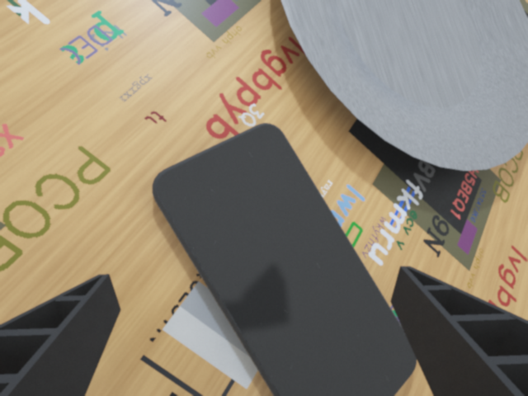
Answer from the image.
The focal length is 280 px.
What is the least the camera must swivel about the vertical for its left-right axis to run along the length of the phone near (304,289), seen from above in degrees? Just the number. 57
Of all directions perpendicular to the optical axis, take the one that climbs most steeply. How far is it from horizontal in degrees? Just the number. 23
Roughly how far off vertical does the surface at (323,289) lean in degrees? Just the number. 90
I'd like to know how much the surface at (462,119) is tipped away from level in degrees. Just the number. 18
